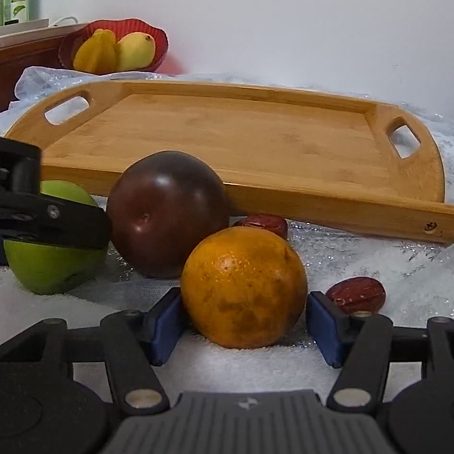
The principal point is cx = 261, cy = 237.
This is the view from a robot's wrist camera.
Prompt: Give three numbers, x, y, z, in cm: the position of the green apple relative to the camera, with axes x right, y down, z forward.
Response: (-9.4, 2.8, 14.5)

